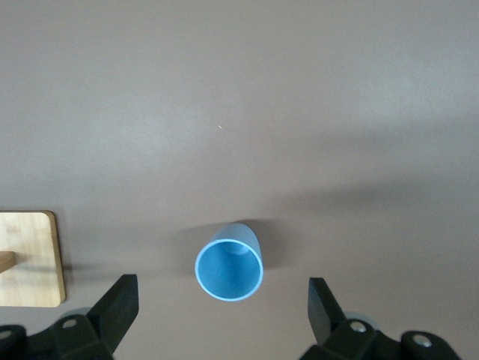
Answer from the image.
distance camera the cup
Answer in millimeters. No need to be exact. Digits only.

417

